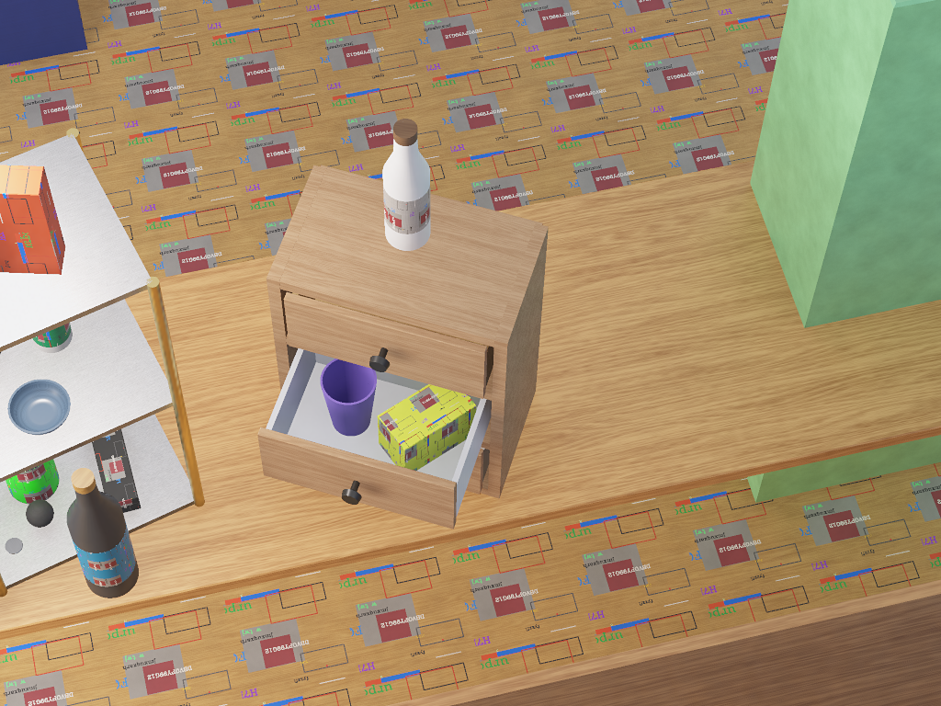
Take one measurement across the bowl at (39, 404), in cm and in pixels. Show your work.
Actual span ~ 7.4 cm
Endpoints: (39, 379), (39, 434)
Apparent span = 434 - 379 = 55 px
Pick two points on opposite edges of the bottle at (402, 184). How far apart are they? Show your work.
Actual span ~ 5.8 cm
Endpoints: (383, 184), (429, 184)
Apparent span = 429 - 383 = 46 px
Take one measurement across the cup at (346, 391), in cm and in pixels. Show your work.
Actual span ~ 9.8 cm
Endpoints: (339, 432), (351, 363)
Apparent span = sqrt((351 - 339)**2 + (432 - 363)**2) = 70 px
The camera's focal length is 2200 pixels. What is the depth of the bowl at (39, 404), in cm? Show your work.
Depth = focal length * actual span / apparent span = 2200 * 7.4 / 55 = 296.0 cm
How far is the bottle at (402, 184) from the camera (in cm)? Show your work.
Depth = focal length * actual span / apparent span = 2200 * 5.8 / 46 = 277.4 cm
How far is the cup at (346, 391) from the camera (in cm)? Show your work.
Depth = focal length * actual span / apparent span = 2200 * 9.8 / 70 = 308.0 cm
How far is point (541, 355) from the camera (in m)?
3.326
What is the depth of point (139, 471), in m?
3.207
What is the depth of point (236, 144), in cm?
425.3
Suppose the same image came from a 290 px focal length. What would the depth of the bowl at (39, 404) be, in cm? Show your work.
Depth = focal length * actual span / apparent span = 290 * 7.4 / 55 = 39.0 cm
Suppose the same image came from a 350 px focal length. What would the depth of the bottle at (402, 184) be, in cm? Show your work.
Depth = focal length * actual span / apparent span = 350 * 5.8 / 46 = 44.1 cm
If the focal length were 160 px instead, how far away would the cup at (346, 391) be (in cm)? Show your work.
Depth = focal length * actual span / apparent span = 160 * 9.8 / 70 = 22.4 cm
